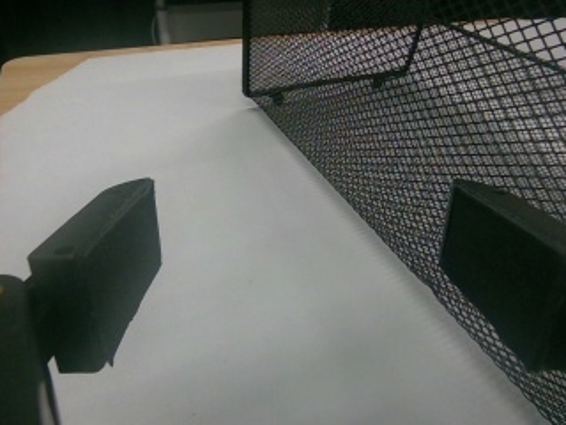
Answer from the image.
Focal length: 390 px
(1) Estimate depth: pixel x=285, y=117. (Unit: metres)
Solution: About 0.313 metres.
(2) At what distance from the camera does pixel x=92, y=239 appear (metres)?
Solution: About 0.072 metres.
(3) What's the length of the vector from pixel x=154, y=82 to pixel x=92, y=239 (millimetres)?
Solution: About 324 millimetres.
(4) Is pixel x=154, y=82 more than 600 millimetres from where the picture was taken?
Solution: No.
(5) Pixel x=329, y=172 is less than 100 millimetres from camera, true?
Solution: No.
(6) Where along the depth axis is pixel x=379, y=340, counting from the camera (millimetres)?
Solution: About 169 millimetres.
